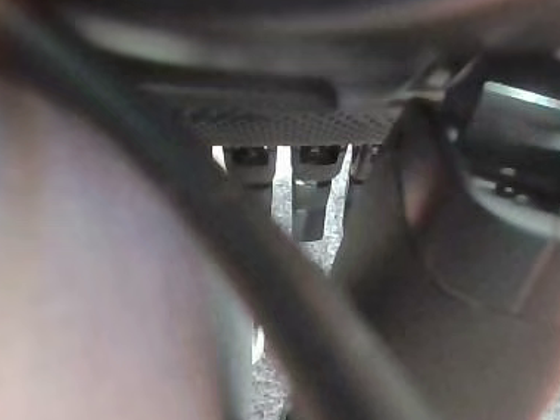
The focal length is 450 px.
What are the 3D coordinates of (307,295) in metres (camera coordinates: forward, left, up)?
(0.060, -0.004, -0.012)

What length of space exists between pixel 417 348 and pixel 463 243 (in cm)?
1.6

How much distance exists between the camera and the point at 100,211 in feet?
0.207

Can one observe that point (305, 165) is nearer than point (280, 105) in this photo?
No

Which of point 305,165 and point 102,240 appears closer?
point 102,240

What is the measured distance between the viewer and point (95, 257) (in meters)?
0.061

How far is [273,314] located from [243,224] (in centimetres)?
1.4

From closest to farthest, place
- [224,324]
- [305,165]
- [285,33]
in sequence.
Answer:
[285,33], [224,324], [305,165]

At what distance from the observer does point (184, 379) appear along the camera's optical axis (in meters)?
0.072

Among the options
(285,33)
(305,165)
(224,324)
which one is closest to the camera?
(285,33)

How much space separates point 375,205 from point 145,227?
35mm

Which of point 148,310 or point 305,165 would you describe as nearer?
point 148,310

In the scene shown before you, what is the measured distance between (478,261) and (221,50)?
43mm

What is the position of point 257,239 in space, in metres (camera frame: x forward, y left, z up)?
(0.063, 0.003, -0.004)

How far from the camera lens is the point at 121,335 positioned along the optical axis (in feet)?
0.207

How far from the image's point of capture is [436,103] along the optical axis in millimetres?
62

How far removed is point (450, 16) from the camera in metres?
0.054

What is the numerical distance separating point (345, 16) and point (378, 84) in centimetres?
1.1

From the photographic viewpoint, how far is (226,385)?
0.081 m

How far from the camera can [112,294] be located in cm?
6.3

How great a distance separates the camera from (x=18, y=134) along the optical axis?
0.191 feet

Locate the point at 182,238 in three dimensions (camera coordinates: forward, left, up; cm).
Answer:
(7.1, 1.6, -0.5)
